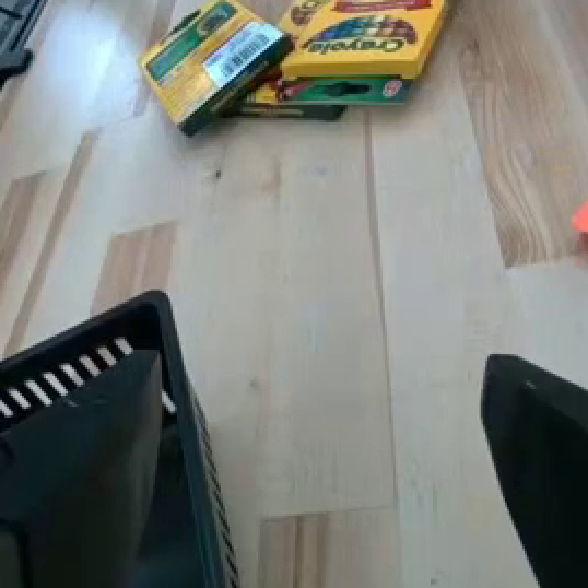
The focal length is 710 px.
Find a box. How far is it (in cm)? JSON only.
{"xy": [219, 53], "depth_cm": 38.0}
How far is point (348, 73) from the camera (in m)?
0.342
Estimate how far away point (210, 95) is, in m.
0.360
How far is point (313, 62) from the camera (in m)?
0.349
